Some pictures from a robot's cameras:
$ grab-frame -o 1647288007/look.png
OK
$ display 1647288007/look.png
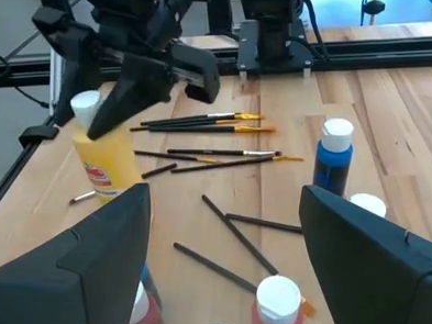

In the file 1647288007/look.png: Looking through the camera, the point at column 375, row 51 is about 63 centimeters away.
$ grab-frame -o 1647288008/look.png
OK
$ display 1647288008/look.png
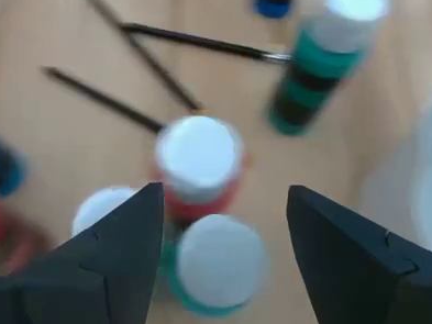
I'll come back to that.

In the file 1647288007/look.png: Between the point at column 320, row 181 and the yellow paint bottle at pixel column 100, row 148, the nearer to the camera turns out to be the yellow paint bottle at pixel column 100, row 148.
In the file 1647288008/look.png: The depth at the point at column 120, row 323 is 7 centimeters.
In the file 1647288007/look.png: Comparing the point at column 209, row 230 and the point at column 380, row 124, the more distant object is the point at column 380, row 124.
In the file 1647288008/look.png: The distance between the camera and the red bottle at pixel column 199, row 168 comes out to 12 centimeters.
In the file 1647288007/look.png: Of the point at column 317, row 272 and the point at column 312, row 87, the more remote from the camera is the point at column 312, row 87.
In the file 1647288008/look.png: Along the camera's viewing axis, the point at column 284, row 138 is 23 centimeters out.
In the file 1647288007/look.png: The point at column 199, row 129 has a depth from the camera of 52 centimeters.
